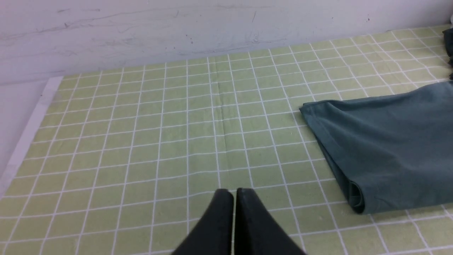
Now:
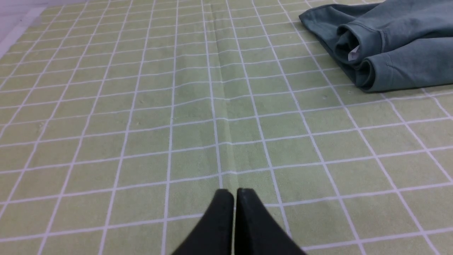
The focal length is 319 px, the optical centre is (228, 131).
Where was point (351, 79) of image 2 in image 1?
[344, 194]
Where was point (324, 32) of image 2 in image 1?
[322, 133]
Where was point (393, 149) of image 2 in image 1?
out of view
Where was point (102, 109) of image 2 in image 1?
[126, 223]
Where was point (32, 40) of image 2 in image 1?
[54, 125]
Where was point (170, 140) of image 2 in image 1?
out of view
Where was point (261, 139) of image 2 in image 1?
out of view
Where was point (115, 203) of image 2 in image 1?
out of view
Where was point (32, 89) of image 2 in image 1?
[61, 192]
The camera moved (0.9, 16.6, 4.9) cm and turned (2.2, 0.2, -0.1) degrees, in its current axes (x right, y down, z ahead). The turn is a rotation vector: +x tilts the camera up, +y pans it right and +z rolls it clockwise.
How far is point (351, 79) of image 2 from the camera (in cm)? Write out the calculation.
Same point in image 1: (344, 194)
Lens distortion: small
With the camera's turn undone = (344, 194) rotated by (-2.2, -0.2, 0.1) degrees = (344, 207)
Parallax in y = 207 - 79 = 128 px
Pixels from centre = 207 - 131 = 76 px
Depth = (focal length × move down - pixels from centre × move ahead) / parallax = (319 × 16.6 - 76 × 4.9) / 128 = (5295.4 - 372.4) / 128 = 4923 / 128 = 38.5 cm
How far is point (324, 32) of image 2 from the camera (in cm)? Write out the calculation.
Same point in image 1: (322, 133)
Lens distortion: small
With the camera's turn undone = (322, 133) rotated by (-2.2, -0.2, 0.1) degrees = (321, 145)
Parallax in y = 145 - 32 = 113 px
Pixels from centre = 145 - 131 = 14 px
Depth = (focal length × move down - pixels from centre × move ahead) / parallax = (319 × 16.6 - 14 × 4.9) / 113 = (5295.4 - 68.6) / 113 = 5226.8 / 113 = 46.3 cm
